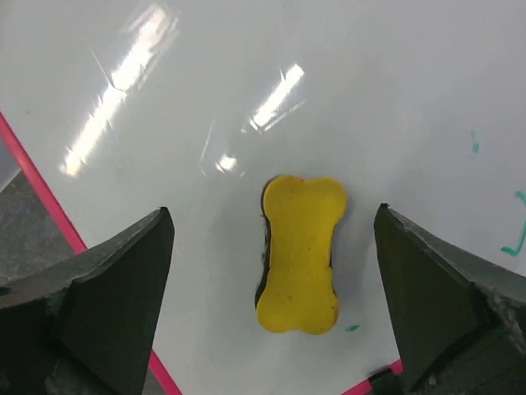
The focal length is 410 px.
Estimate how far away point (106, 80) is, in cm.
19.0
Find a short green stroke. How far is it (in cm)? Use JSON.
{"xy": [520, 196], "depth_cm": 20.5}
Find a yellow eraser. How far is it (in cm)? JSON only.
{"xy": [304, 203], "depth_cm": 18.4}
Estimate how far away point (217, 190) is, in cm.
19.6
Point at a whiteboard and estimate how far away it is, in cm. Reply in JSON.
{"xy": [449, 76], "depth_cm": 19.8}
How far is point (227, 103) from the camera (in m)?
0.19
